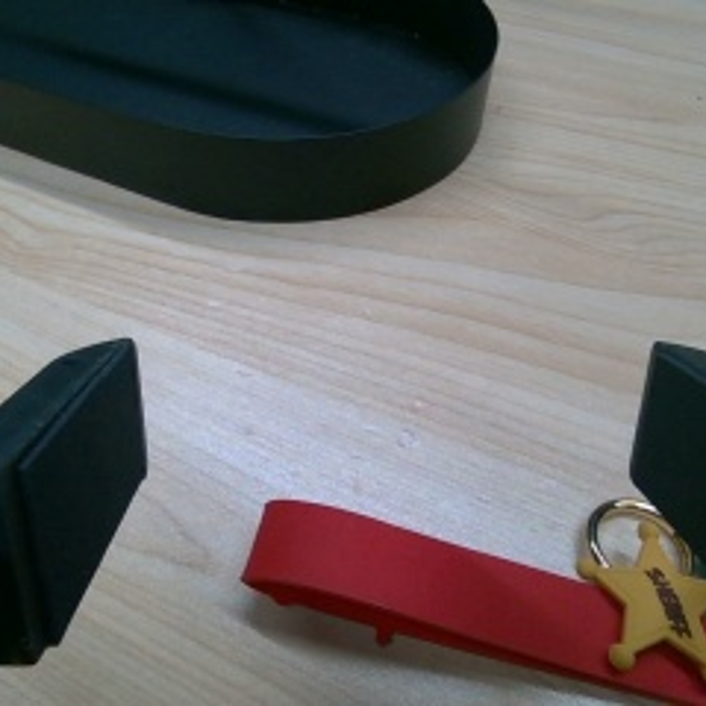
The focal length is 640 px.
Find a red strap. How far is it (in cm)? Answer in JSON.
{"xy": [451, 586], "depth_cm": 11.8}
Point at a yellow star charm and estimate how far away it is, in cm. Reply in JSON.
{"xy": [654, 604], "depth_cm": 11.7}
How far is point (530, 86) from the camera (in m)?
0.264
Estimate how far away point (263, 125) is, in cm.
23.7
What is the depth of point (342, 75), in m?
0.262
